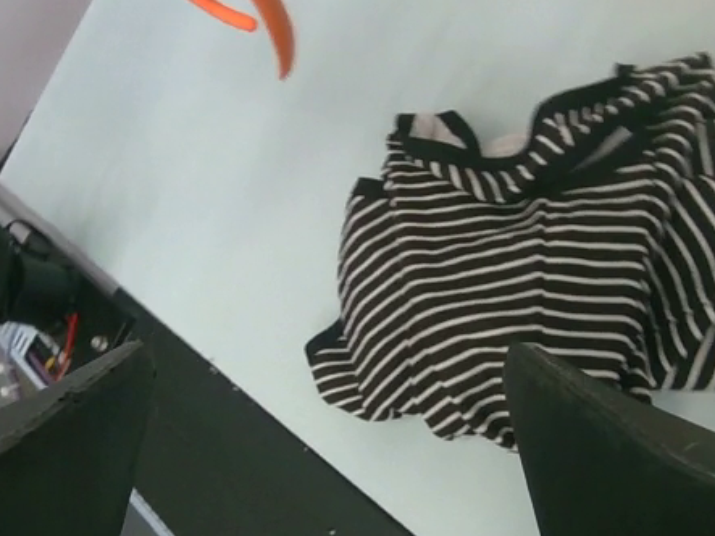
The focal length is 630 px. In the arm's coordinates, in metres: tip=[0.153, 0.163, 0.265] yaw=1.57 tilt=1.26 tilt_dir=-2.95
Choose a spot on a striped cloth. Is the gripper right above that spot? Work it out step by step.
Striped cloth: at (636, 246)
Going straight down, the gripper lands at: (565, 422)
Gap right in the image: about 0.056 m
Gap up in the image: about 0.074 m
Image right, in the arm's axes = (cos(yaw), sin(yaw)) = (cos(1.57), sin(1.57)) = (0.001, 1.000)
Image up, in the arm's axes = (-sin(yaw), cos(yaw)) = (-1.000, 0.001)
Move = gap right * image right + gap up * image up = 0.056 * (0.001, 1.000) + 0.074 * (-1.000, 0.001) = (-0.074, 0.056) m
New position = tip + move = (0.153, 0.163) + (-0.074, 0.056) = (0.079, 0.219) m
Distance to move = sqrt((-0.074)^2 + 0.056^2) = 0.093 m
Lined up (within 0.02 m)? 0.093 >= 0.02, so no
